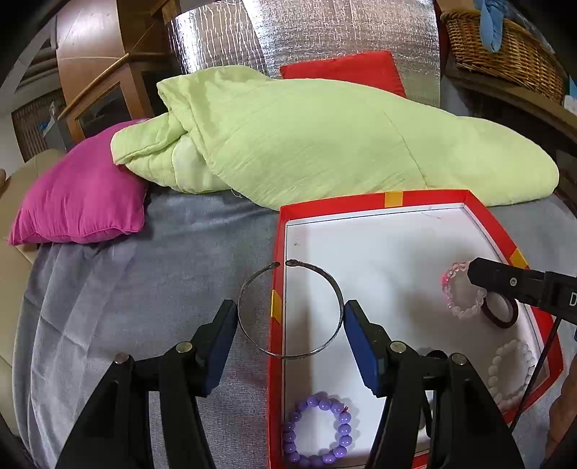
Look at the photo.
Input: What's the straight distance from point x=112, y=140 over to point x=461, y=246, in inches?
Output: 20.4in
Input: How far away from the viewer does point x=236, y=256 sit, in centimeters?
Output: 26.3cm
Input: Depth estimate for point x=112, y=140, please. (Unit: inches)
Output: 9.6in
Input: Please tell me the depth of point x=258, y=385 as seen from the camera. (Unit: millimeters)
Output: 152mm
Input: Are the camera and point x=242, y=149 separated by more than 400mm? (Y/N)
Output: N
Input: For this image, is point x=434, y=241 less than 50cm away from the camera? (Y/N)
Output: Y
